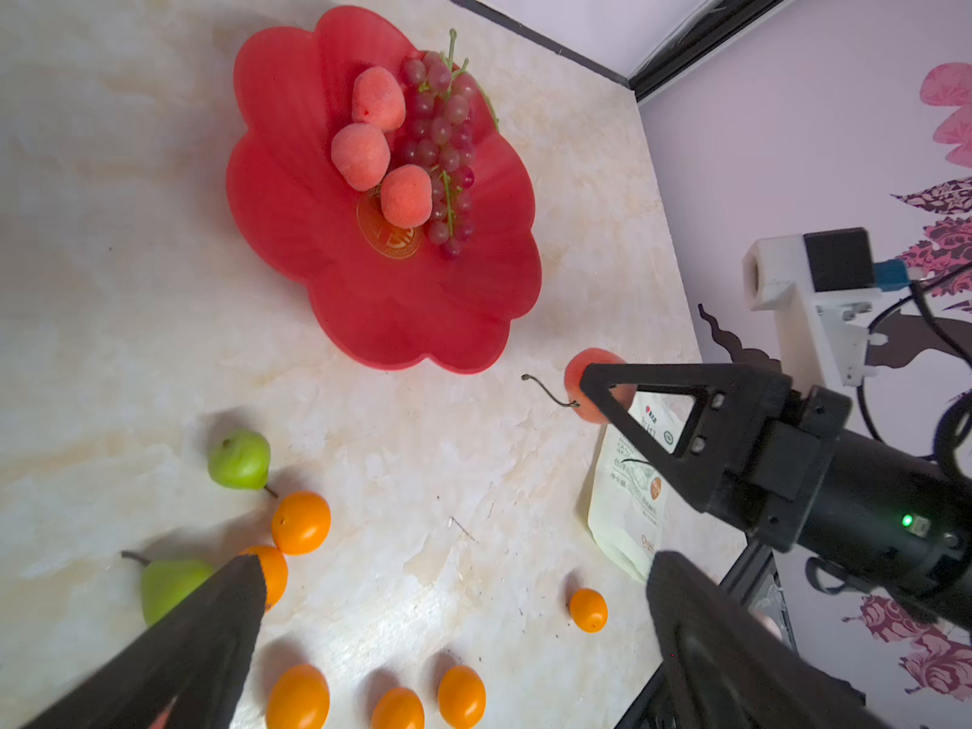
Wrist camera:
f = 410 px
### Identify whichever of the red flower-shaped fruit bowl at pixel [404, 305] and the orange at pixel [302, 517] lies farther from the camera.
red flower-shaped fruit bowl

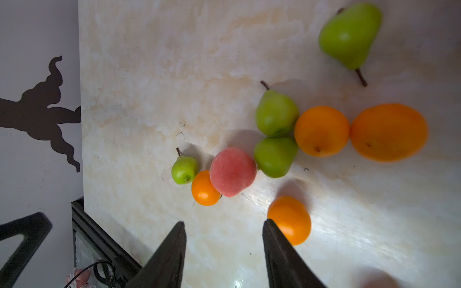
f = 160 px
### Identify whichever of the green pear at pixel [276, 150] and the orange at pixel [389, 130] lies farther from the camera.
green pear

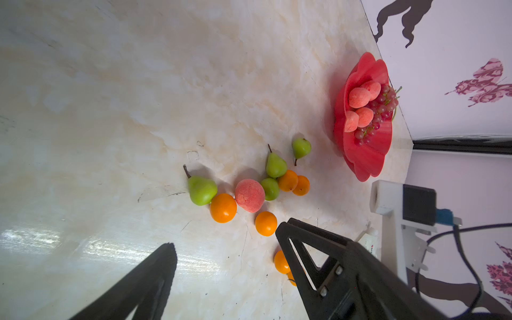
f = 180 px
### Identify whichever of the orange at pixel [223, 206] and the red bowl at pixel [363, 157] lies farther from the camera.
red bowl

